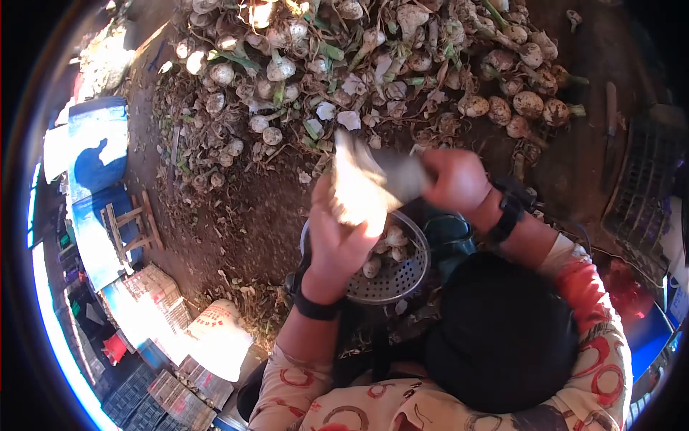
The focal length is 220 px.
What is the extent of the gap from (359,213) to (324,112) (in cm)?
31.4

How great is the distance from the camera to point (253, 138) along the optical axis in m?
0.475

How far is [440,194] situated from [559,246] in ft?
0.580

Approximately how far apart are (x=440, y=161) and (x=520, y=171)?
285mm

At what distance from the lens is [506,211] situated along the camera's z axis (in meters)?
0.230

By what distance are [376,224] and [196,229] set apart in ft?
2.559

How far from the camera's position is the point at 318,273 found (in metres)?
0.223

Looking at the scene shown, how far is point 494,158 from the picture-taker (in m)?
0.402

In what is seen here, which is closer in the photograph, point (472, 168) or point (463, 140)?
point (472, 168)

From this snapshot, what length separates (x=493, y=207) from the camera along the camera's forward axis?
0.237 meters

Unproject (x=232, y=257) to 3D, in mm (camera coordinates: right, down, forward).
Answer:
(-433, 132, 639)

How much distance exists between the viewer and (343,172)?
0.614ft

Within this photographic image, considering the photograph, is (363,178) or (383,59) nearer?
(363,178)

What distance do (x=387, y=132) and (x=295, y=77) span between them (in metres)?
0.220

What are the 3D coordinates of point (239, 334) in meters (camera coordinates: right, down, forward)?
(-0.446, 0.416, 0.625)

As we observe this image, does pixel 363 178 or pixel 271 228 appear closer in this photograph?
pixel 363 178

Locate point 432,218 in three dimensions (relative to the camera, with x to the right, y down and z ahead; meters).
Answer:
(0.140, 0.000, 0.431)

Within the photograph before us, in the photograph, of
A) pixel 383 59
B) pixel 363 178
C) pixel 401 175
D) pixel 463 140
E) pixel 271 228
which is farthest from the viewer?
pixel 271 228

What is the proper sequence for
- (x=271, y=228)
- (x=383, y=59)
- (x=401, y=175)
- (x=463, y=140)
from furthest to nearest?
1. (x=271, y=228)
2. (x=463, y=140)
3. (x=383, y=59)
4. (x=401, y=175)

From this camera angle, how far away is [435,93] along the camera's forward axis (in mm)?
366

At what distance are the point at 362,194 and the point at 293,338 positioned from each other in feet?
0.646

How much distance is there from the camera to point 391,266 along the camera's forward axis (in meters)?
0.530

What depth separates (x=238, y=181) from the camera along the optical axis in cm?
52.1
